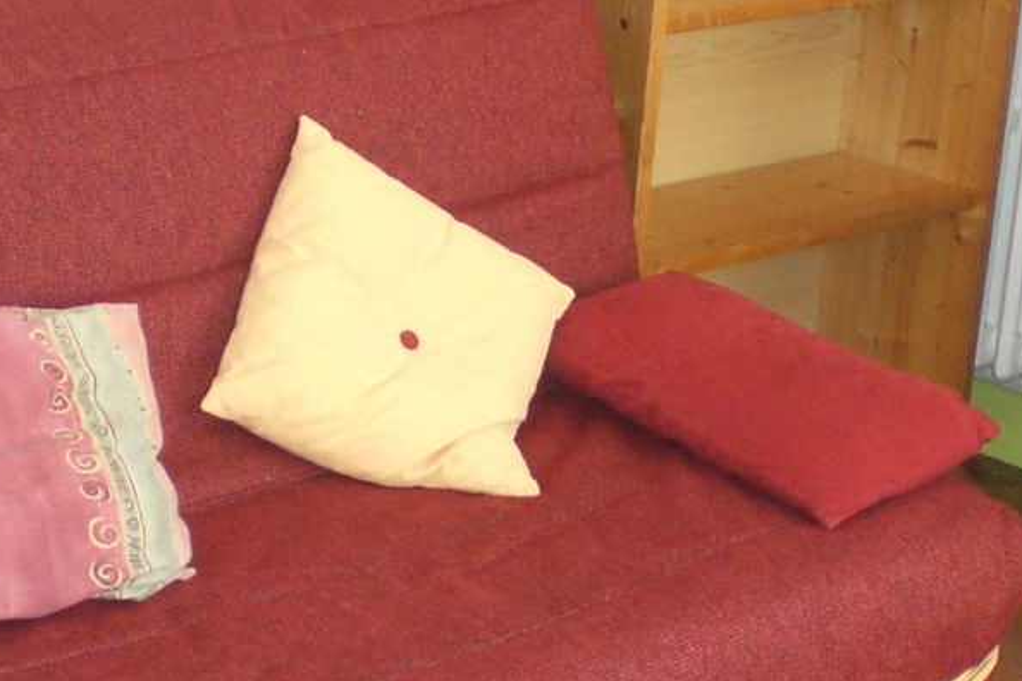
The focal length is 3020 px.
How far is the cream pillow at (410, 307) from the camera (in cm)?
349.7
